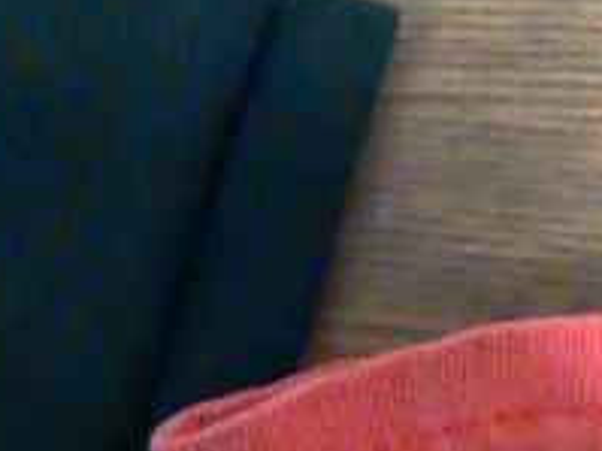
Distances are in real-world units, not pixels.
The vector from pixel column 101, row 264 to pixel column 149, row 419 has a length of 1.6 cm.
Relative to the camera, pixel column 249, row 134 sits at a depth of 10.4 cm.
The distance from the camera to pixel column 488, row 419 comes out to 9.4 cm.
The depth of pixel column 521, row 16 is 11.0 cm.
Relative to the camera, pixel column 116, row 128 sits at a depth of 10.2 cm.
In this image, the depth of pixel column 515, row 401 is roughly 9.4 cm.
